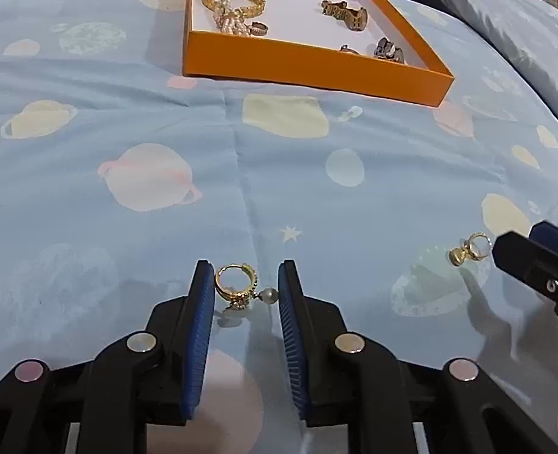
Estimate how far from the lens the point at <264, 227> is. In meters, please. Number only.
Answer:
0.174
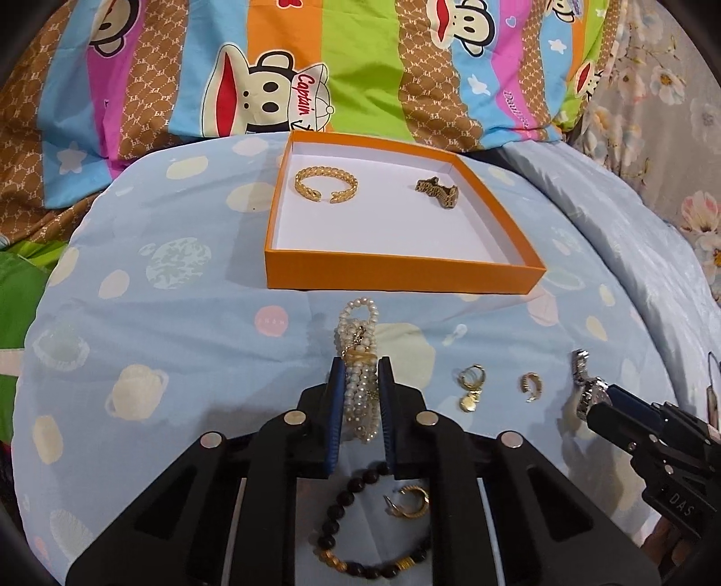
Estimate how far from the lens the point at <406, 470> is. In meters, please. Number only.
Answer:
0.065
